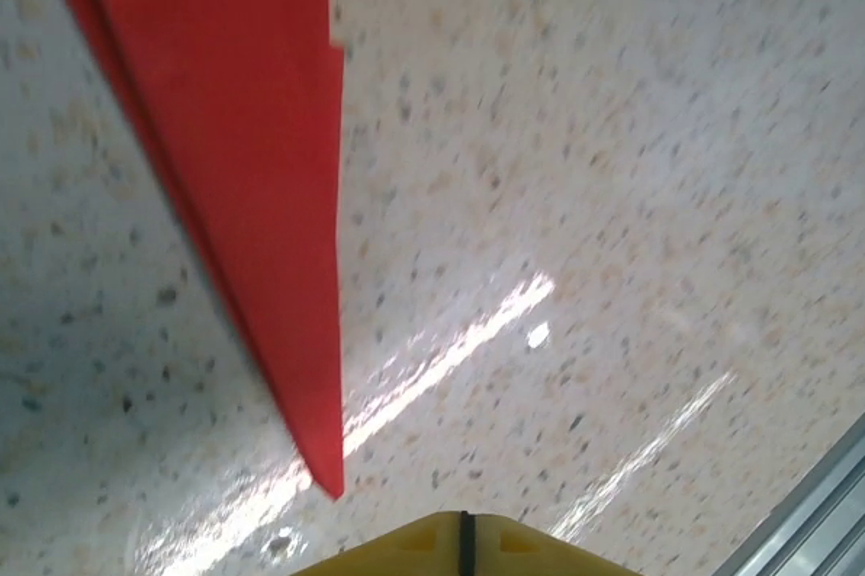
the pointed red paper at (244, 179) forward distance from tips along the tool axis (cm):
4.6
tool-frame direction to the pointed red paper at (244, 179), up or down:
up
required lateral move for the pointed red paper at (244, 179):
left
